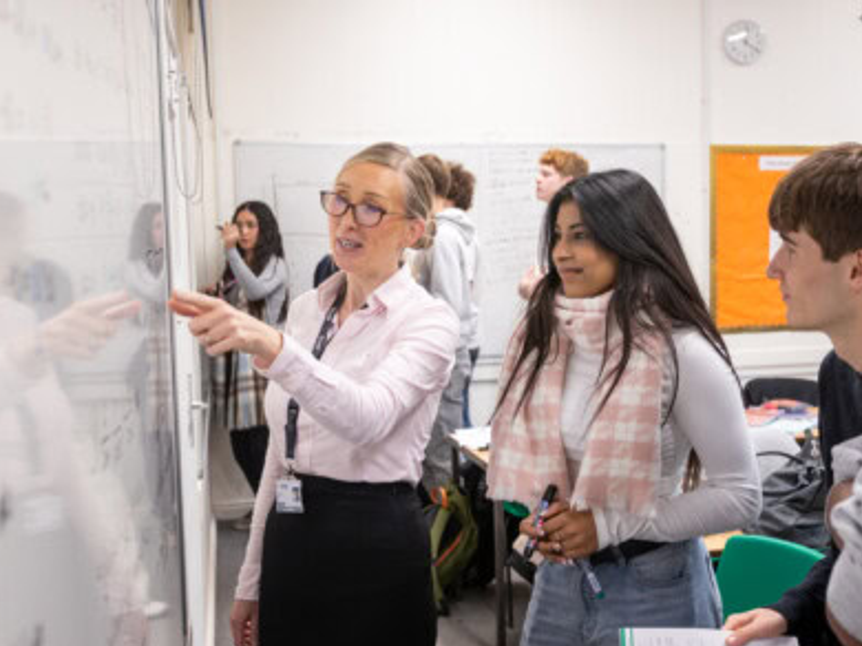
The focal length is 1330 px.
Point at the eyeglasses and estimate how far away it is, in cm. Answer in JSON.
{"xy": [359, 209], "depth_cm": 224.9}
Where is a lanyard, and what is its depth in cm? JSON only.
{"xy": [292, 401], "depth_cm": 226.6}
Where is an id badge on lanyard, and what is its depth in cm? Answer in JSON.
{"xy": [292, 428], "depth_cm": 226.3}
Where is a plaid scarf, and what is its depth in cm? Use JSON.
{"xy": [611, 425], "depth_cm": 222.6}
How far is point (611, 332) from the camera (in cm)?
229.7
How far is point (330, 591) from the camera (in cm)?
227.0
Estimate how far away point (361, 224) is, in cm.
225.9
